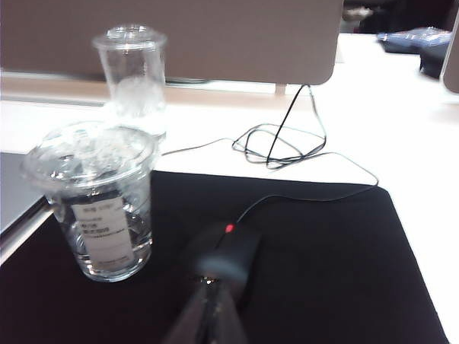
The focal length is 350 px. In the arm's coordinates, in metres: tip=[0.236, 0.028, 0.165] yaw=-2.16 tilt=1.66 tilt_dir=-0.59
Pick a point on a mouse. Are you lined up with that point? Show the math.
Mouse: at (221, 256)
Spot straight below the gripper: below the picture
Gap right in the picture ≈ -0.013 m
Gap up in the picture ≈ 0.142 m
Picture right, in the arm's axes = (cos(yaw), sin(yaw)) = (cos(-2.16), sin(-2.16)) = (-0.556, -0.831)
Picture up, in the arm's axes = (-sin(yaw), cos(yaw)) = (0.831, -0.556)
Move = gap right * picture right + gap up * picture up = -0.013 * (-0.556, -0.831) + 0.142 * (0.831, -0.556) = (0.125, -0.068) m
Goal = tip + move = (0.236, 0.028) + (0.125, -0.068) = (0.361, -0.040) m
Distance to move = sqrt(0.125^2 + (-0.068)^2) = 0.142 m
Lined up (within 0.02 m)? 0.142 >= 0.02, so no
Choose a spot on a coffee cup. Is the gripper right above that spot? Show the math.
Coffee cup: at (98, 202)
Spot straight below the gripper: below the picture
Gap right in the picture ≈ -0.097 m
Gap up in the picture ≈ 0.130 m
Picture right, in the arm's axes = (cos(yaw), sin(yaw)) = (cos(-2.16), sin(-2.16)) = (-0.556, -0.831)
Picture up, in the arm's axes = (-sin(yaw), cos(yaw)) = (0.831, -0.556)
Move = gap right * picture right + gap up * picture up = -0.097 * (-0.556, -0.831) + 0.130 * (0.831, -0.556) = (0.162, 0.008) m
Goal = tip + move = (0.236, 0.028) + (0.162, 0.008) = (0.398, 0.036) m
Distance to move = sqrt(0.162^2 + 0.008^2) = 0.162 m
Lined up (within 0.02 m)? 0.162 >= 0.02, so no
